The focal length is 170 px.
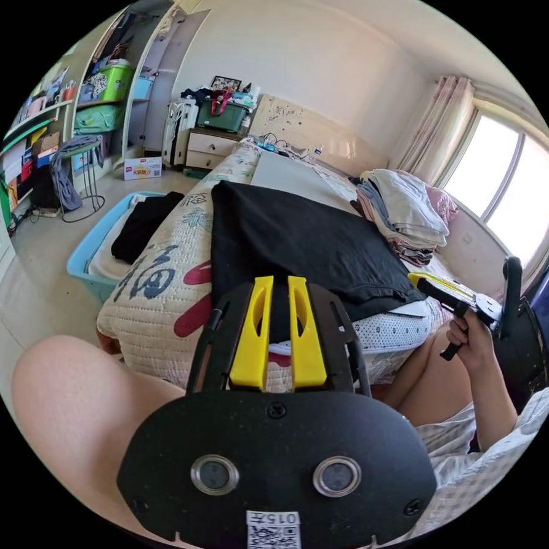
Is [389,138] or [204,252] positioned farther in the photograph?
[389,138]

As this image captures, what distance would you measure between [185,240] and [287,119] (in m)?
2.300

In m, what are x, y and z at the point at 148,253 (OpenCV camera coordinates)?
(-0.191, -0.031, 0.220)

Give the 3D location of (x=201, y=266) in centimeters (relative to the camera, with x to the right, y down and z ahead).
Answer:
(-9.5, -1.0, 21.3)

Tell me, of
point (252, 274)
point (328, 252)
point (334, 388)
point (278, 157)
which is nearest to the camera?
point (334, 388)

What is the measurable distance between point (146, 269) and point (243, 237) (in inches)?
5.76

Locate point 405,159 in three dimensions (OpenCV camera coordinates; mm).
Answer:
(1779, -1589, 1617)

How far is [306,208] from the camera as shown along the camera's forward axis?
1.468ft

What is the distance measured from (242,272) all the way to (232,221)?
0.397 feet

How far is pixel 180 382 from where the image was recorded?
15.7 centimetres

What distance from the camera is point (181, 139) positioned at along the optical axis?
4.339 ft

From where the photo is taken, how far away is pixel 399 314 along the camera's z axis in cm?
29.0

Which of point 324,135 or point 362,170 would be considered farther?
point 362,170

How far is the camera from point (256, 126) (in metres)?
1.618

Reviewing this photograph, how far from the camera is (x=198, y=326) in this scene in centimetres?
16.9

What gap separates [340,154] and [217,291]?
262.9 centimetres

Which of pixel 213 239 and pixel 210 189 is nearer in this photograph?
pixel 213 239

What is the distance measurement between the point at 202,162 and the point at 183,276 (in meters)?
1.868

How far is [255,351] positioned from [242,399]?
0.024 m

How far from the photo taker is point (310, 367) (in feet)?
0.211

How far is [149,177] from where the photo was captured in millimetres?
1318

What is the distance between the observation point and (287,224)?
0.343 metres

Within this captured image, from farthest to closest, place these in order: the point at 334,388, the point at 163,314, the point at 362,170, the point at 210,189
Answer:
the point at 362,170
the point at 210,189
the point at 163,314
the point at 334,388
